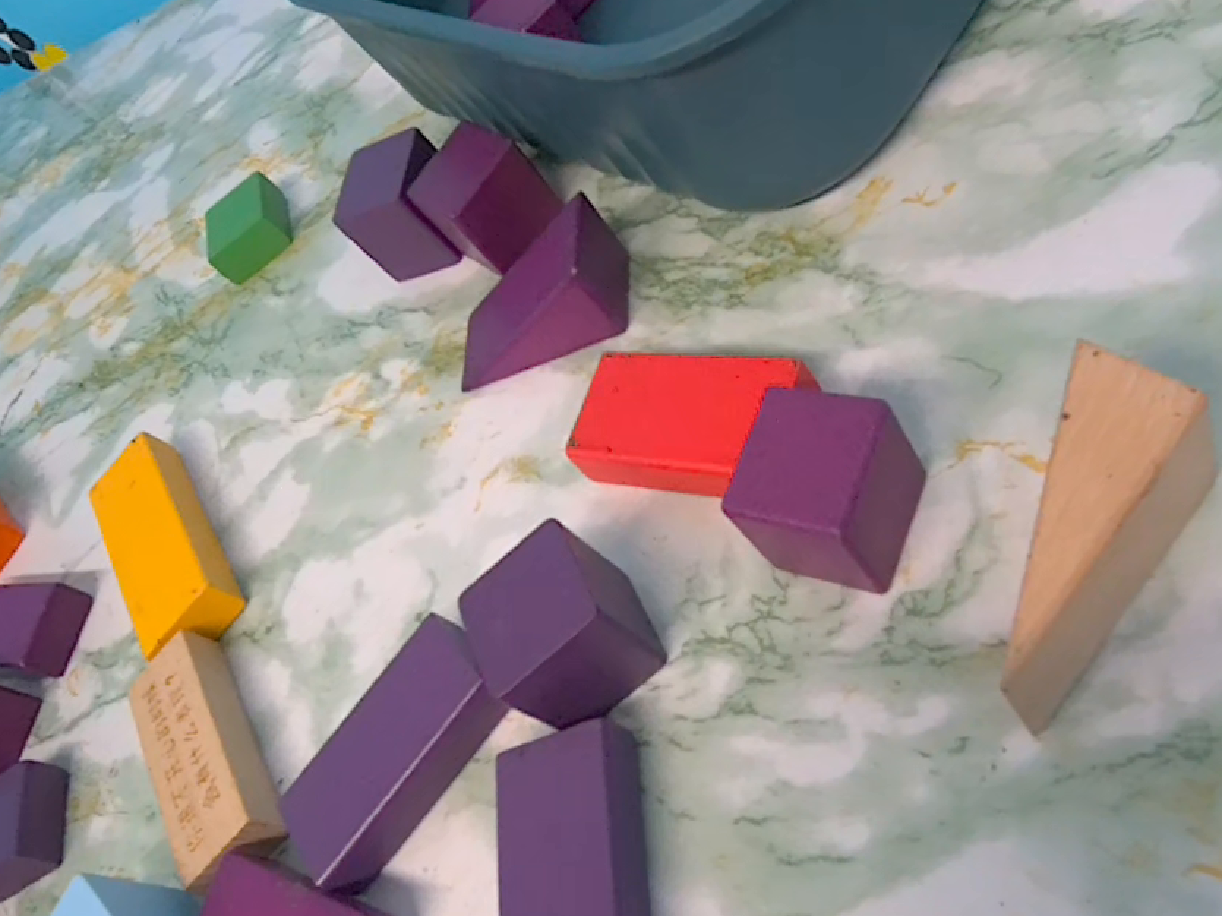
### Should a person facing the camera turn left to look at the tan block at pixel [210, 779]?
no

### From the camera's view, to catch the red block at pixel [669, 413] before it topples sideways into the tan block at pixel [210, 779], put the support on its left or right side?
left

